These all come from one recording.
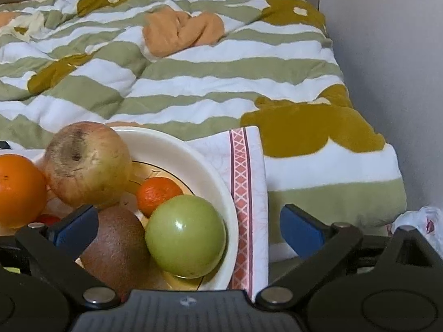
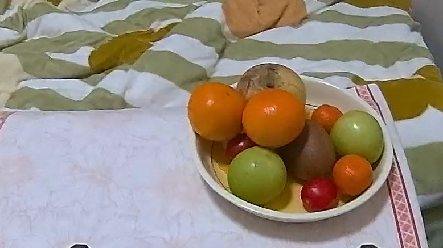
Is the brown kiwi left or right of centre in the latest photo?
right

